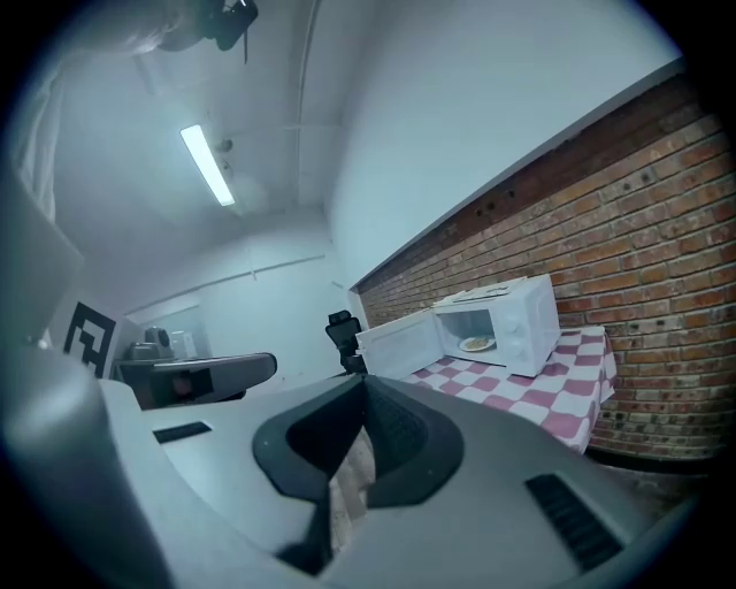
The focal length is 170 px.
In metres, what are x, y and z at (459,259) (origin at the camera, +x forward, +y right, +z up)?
(0.960, 0.541, 0.197)

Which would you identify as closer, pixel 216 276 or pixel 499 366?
pixel 499 366

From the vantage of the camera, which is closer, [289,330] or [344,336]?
[344,336]

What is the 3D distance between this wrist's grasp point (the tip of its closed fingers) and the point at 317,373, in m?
2.966

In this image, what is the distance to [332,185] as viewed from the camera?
222.2cm

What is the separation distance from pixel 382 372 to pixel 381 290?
1456 millimetres

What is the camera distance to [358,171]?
1471mm

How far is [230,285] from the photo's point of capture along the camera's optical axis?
2404 millimetres

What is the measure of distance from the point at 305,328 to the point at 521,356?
9.106 feet

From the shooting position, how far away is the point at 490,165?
0.506m

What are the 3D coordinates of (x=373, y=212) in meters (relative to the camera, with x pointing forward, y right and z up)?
(1.457, 0.038, 0.711)

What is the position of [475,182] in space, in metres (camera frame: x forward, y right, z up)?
(0.596, 0.453, 0.468)

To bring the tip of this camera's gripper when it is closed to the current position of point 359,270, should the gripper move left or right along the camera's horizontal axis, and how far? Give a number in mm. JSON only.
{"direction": "left", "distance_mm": 113}

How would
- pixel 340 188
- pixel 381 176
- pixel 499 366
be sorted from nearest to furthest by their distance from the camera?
pixel 499 366, pixel 381 176, pixel 340 188

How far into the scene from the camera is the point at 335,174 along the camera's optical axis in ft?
6.554

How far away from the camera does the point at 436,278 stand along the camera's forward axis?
1.187 metres

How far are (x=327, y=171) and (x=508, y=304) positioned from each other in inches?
110.44

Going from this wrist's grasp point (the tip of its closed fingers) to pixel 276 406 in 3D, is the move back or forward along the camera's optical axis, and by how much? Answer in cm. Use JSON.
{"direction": "back", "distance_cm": 4.1}

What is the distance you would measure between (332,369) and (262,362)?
291.4 cm

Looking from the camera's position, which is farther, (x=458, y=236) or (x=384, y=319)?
(x=384, y=319)

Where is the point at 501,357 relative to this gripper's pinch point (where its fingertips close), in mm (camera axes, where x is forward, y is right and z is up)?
(363, 445, -161)

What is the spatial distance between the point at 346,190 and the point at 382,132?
3.036 ft

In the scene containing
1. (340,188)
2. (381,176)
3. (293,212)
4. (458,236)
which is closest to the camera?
(458,236)

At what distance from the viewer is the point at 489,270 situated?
79.8cm

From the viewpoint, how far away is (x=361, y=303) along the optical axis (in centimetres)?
292.0

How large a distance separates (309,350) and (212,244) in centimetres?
252.8

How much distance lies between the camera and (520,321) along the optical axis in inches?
14.98
